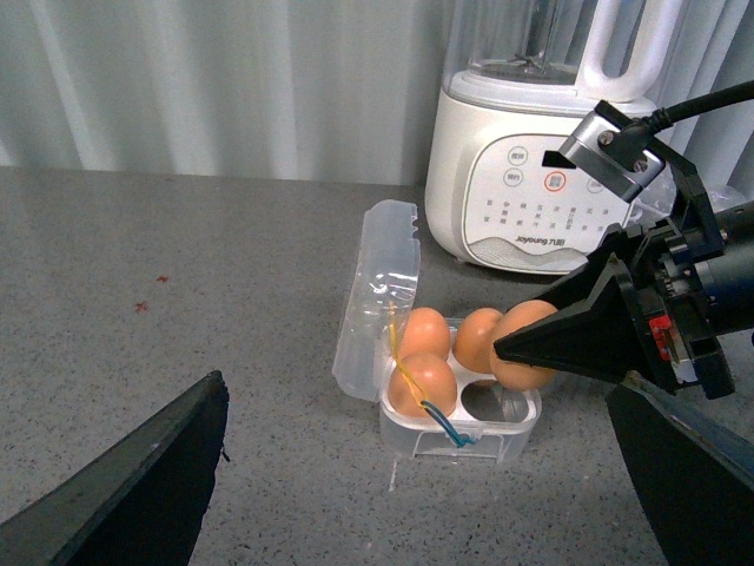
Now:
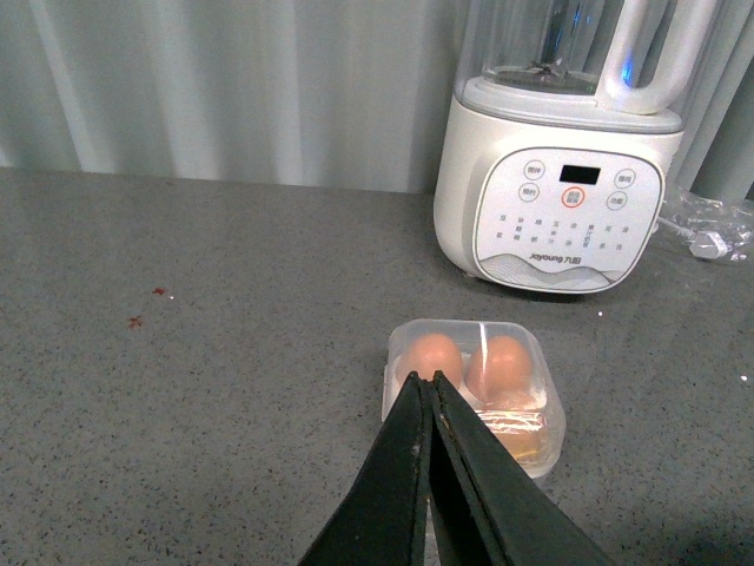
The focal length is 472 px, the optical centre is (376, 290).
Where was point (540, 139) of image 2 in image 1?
[523, 127]
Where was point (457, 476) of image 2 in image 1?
on the gripper
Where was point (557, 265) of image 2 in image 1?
[542, 248]
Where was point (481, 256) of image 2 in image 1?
[470, 240]
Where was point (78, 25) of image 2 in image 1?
[78, 26]
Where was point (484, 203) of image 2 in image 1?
[471, 189]
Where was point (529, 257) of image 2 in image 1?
[515, 240]
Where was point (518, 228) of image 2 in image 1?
[504, 212]
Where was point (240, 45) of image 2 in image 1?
[236, 44]
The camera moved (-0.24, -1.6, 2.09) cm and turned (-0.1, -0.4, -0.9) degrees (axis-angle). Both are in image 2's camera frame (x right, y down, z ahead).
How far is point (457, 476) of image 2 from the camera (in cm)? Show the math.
In image 1: it moves with the camera, so can't triangulate
Depth by eye ≈ 7.1 cm
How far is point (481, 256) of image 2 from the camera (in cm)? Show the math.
In image 1: (470, 240)
Lens distortion: small
Without the rotation = (470, 240) rotated by (0.1, 0.4, 0.9) degrees = (474, 241)
Shift in y = 241 − 256 = -15 px
Pixels from centre = 241 − 290 = -49 px
Depth = (focal length × move down − pixels from centre × move ahead) ÷ shift = (472 × (-1.6) − (-49) × 2.09) ÷ (-15) = (-755.2 − (-102.41)) ÷ (-15) = -652.79 ÷ (-15) = 43.5 cm
